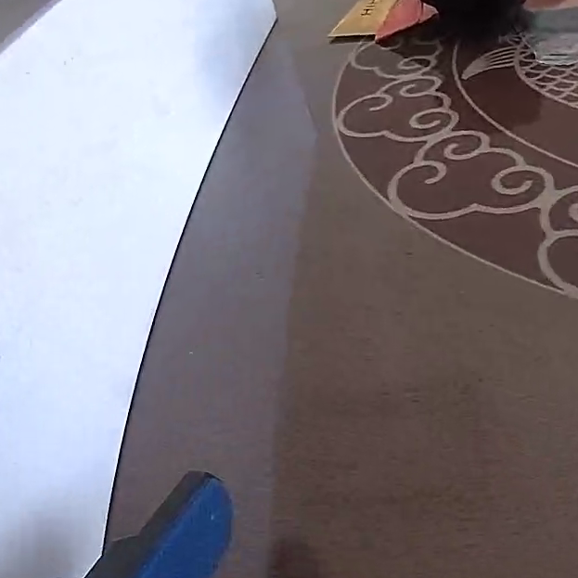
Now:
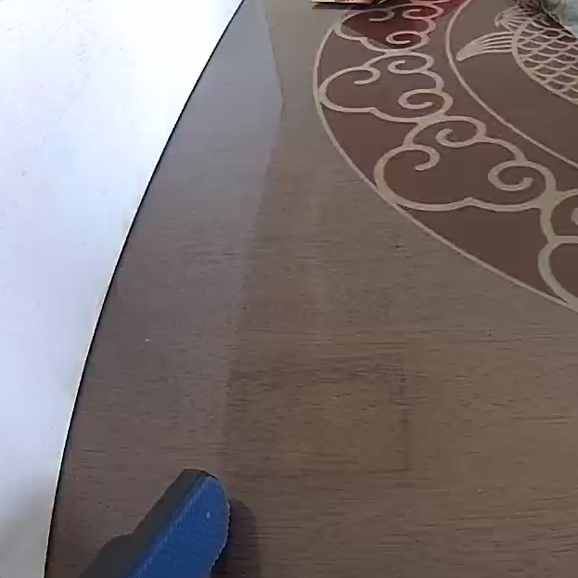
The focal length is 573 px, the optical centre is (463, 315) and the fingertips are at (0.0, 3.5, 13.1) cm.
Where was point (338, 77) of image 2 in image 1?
[354, 106]
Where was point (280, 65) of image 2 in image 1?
[307, 97]
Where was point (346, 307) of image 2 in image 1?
[365, 310]
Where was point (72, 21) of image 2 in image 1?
[106, 78]
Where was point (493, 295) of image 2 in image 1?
[495, 291]
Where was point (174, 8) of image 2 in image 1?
[200, 57]
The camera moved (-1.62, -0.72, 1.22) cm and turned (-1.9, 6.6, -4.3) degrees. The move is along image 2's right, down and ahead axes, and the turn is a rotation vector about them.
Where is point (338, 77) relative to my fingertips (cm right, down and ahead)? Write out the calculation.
Same point in image 1: (354, 106)
Lens distortion: too large to triangulate
Estimated depth: about 21.0 cm
Right of the camera: about -5.0 cm
Down from the camera: about -9.5 cm
From the fingertips = (right, down, depth) - fingertips = (-5.0, -9.5, 21.0) - (0.0, 3.5, 13.1) = (-5.0, -13.0, 7.9) cm
Between the fingers? no
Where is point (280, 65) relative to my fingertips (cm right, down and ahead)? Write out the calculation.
Same point in image 1: (307, 97)
Lens distortion: too large to triangulate
Estimated depth: about 21.9 cm
Right of the camera: about -7.8 cm
Down from the camera: about -10.7 cm
From the fingertips = (right, down, depth) - fingertips = (-7.8, -10.7, 21.9) - (0.0, 3.5, 13.1) = (-7.8, -14.2, 8.8) cm
Between the fingers? no
